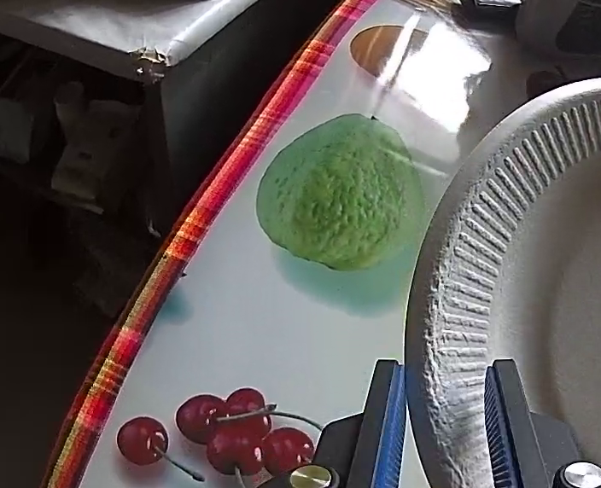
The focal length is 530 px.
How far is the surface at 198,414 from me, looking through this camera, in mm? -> approx. 178 mm
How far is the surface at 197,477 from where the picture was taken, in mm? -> approx. 166 mm
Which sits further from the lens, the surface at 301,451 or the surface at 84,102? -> the surface at 84,102
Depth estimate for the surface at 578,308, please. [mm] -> approx. 135 mm
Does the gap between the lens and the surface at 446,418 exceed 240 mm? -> no
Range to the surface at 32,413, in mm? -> approx. 739 mm
